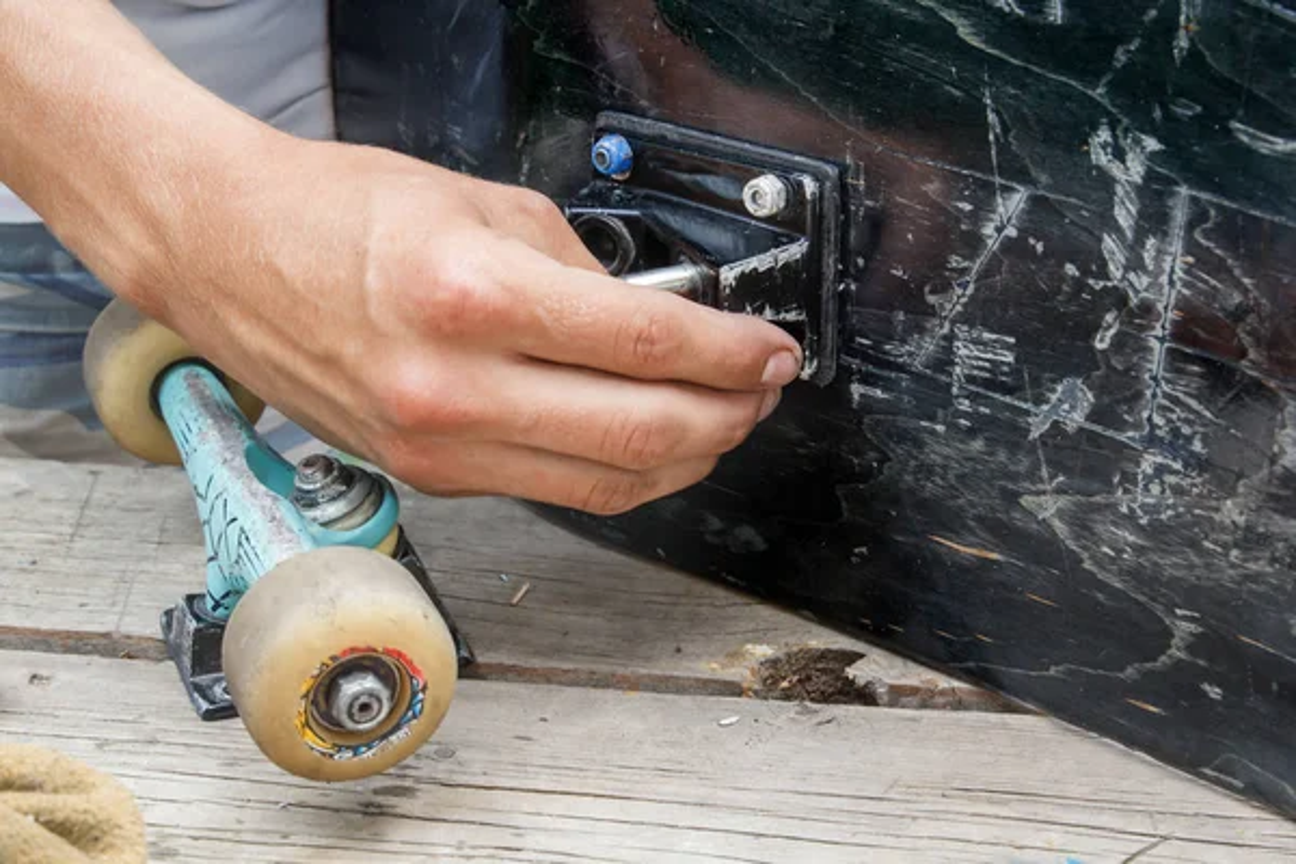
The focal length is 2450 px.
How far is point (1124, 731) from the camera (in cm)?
63.1
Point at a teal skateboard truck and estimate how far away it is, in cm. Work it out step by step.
Position in the image: (284, 569)
Opposite edges: (115, 301), (400, 759)
Size in the image = sqrt((400 - 115)**2 + (759 - 301)**2) = 539 px
True size ~ 13.0 cm
Distance = focal length * true size / size in the image = 2450 * 13.0 / 539 = 59.1 cm
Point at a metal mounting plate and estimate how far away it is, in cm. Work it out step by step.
Position in the image: (726, 227)
Opposite edges: (599, 117), (837, 301)
Size in the image = sqrt((837 - 599)**2 + (301 - 117)**2) = 301 px
True size ~ 7.7 cm
Distance = focal length * true size / size in the image = 2450 * 7.7 / 301 = 62.7 cm
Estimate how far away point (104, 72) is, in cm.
61.7
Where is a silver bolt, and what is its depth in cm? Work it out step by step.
Position in the image: (335, 493)
Opposite edges: (294, 478), (376, 508)
Size in the image = sqrt((376 - 294)**2 + (508 - 478)**2) = 87 px
True size ~ 2.2 cm
Distance = focal length * true size / size in the image = 2450 * 2.2 / 87 = 62.0 cm
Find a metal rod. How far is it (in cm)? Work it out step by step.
Position in the image: (675, 279)
Opposite edges: (627, 279), (713, 277)
Size in the image = sqrt((713 - 627)**2 + (279 - 277)**2) = 86 px
True size ~ 2.2 cm
Distance = focal length * true size / size in the image = 2450 * 2.2 / 86 = 62.7 cm
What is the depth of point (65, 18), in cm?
63.1
